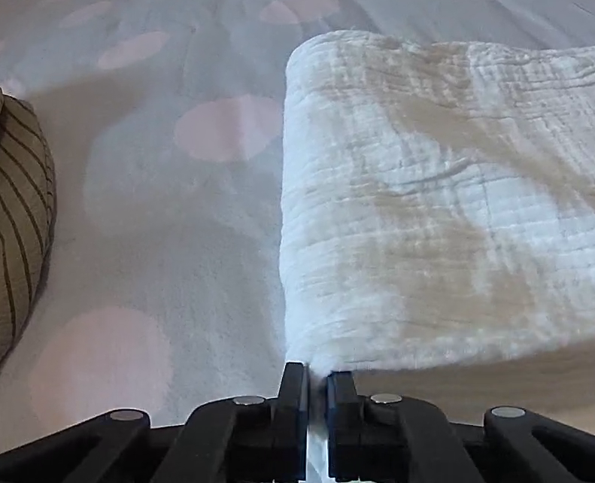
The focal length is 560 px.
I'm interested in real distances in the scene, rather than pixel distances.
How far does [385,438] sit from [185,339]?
0.145 m

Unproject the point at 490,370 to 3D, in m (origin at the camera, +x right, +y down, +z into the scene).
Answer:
(0.059, 0.040, 0.163)

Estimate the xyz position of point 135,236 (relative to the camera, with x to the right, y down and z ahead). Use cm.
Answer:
(-8.5, -0.3, 28.6)

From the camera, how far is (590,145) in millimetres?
246

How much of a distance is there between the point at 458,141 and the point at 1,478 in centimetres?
22.1

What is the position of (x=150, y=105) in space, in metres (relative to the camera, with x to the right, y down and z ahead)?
(-0.106, -0.097, 0.385)

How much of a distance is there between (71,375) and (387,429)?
17.1 centimetres

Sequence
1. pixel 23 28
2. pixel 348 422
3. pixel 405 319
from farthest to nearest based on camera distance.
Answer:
1. pixel 23 28
2. pixel 405 319
3. pixel 348 422

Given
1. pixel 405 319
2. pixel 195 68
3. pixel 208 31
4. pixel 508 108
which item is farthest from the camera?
pixel 208 31

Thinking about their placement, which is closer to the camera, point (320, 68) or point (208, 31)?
point (320, 68)

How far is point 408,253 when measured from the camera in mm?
206

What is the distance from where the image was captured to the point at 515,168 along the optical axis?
0.739 ft

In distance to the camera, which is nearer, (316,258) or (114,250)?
(316,258)

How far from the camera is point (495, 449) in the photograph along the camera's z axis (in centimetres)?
8.8

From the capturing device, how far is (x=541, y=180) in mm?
220

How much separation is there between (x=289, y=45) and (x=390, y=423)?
1.175ft

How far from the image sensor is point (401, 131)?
242 mm

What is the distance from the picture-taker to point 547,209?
0.687 feet

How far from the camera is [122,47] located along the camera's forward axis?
0.485 metres

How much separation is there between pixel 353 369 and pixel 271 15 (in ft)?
1.263

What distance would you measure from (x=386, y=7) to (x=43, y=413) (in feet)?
1.307

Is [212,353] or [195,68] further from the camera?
[195,68]

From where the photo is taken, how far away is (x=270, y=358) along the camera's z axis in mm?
217
